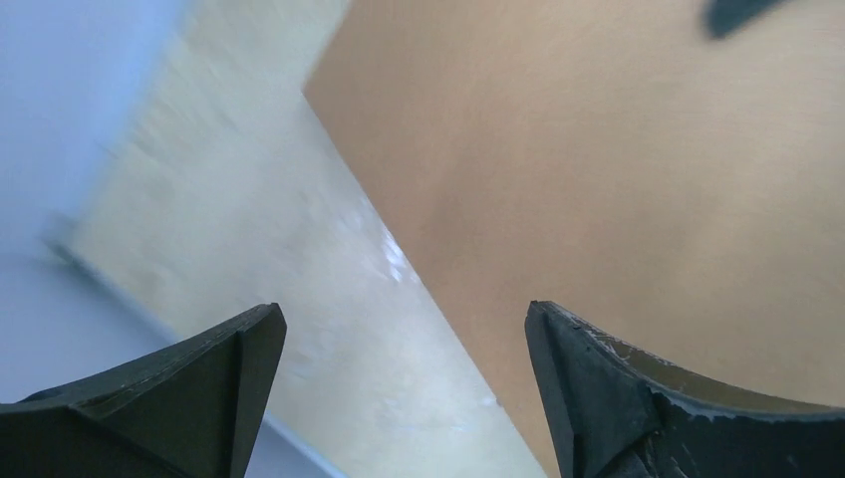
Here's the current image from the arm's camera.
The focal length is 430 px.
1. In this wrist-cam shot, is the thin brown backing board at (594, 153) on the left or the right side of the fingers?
Right
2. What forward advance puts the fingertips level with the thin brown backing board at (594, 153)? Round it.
11 centimetres
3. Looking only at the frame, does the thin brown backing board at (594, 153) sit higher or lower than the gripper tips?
Higher
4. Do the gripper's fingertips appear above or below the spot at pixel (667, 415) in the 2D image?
Above
